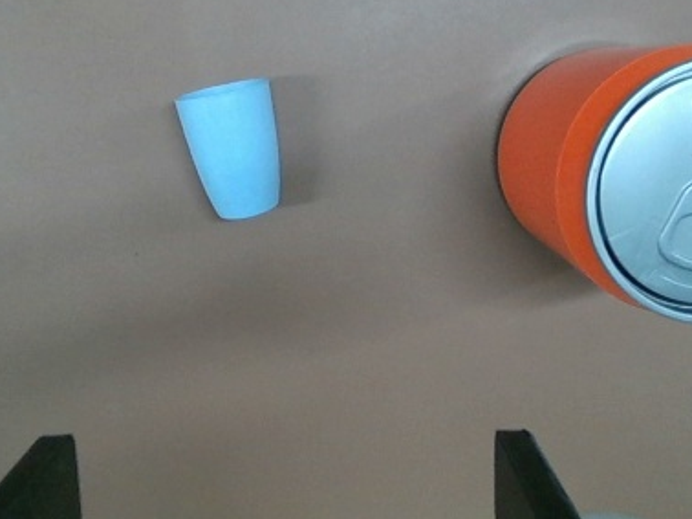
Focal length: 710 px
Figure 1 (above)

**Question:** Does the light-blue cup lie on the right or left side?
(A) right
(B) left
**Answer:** (B) left

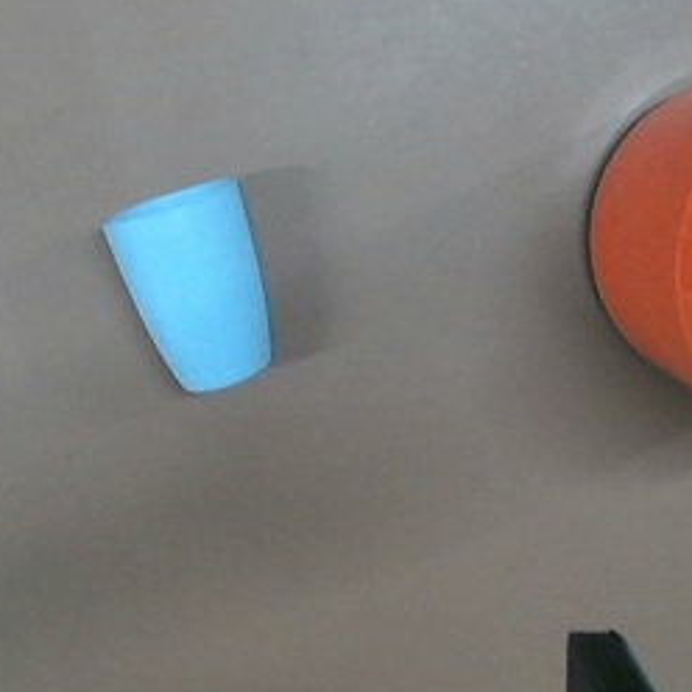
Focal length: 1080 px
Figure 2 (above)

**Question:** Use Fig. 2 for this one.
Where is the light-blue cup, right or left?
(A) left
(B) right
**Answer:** (A) left

